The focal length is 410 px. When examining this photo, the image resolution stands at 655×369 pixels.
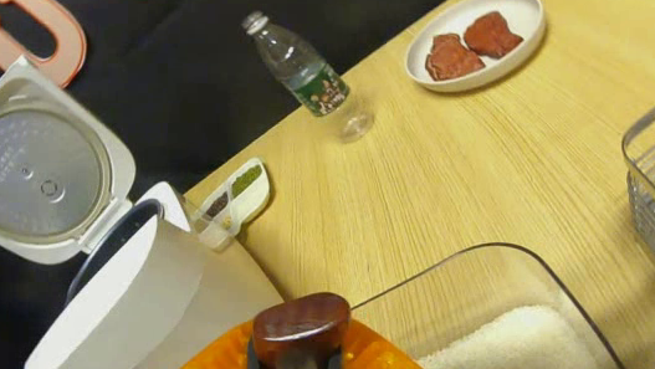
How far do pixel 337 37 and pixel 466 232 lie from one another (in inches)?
21.30

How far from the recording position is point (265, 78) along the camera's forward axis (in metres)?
0.752

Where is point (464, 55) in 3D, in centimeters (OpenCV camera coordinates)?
(17.8, -18.1, 46.0)

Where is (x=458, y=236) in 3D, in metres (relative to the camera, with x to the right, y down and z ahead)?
(0.107, 0.050, 0.312)

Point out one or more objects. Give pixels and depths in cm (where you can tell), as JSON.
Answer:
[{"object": "wooden spoon", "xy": [300, 326], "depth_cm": 11.6}, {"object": "water bottle", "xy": [306, 77]}, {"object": "cooker", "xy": [126, 313]}, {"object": "small clear cup", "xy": [218, 226]}]

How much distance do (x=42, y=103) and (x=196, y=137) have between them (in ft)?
1.578

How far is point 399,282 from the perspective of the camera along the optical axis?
1.033ft

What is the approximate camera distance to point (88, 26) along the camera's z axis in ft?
2.036

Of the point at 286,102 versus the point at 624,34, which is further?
the point at 286,102

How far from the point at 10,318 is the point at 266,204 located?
70.1cm

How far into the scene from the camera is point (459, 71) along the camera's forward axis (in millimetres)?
450

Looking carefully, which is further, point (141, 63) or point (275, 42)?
point (141, 63)

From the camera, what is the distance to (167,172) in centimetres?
90.4

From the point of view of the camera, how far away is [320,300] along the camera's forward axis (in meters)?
0.127

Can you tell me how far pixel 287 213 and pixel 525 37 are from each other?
0.394 m

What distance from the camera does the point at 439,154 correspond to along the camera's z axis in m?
0.400

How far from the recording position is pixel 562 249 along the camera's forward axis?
239mm

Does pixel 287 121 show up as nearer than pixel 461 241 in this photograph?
No
